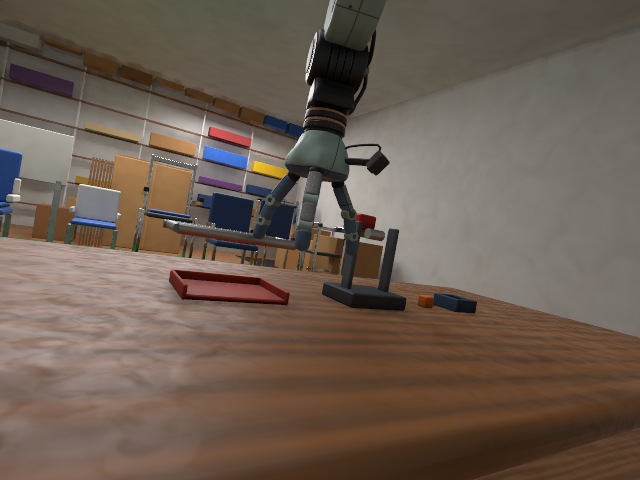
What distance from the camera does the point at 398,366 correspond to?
0.38 meters

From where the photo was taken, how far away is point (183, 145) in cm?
812.9

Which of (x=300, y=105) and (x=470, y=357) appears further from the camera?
(x=300, y=105)

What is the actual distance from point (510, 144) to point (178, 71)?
6.33 meters

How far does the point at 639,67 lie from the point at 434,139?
267.7cm

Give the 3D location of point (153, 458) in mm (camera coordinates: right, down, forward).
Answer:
(-81, 107, 177)

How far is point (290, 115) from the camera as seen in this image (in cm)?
890.2

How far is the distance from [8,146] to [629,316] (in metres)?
7.18

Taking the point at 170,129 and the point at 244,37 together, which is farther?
the point at 170,129

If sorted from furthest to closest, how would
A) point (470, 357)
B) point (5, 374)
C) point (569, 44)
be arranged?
1. point (569, 44)
2. point (470, 357)
3. point (5, 374)

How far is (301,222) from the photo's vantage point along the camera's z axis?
43.0 centimetres

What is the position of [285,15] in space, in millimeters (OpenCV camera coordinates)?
(-452, -2939, 4749)

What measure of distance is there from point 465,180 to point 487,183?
379 millimetres

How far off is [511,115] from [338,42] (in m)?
5.32

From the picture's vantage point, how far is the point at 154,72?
763.5 centimetres

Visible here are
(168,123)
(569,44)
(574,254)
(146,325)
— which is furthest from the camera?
(168,123)

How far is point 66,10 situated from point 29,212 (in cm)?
386.8

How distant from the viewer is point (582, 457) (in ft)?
5.90

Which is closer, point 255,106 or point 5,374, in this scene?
point 5,374

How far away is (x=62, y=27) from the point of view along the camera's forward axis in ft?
20.59

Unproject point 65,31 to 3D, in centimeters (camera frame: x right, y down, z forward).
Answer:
(-450.0, -368.7, 641.3)

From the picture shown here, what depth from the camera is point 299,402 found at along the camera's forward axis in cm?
26.2

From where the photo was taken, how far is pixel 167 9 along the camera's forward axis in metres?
5.11
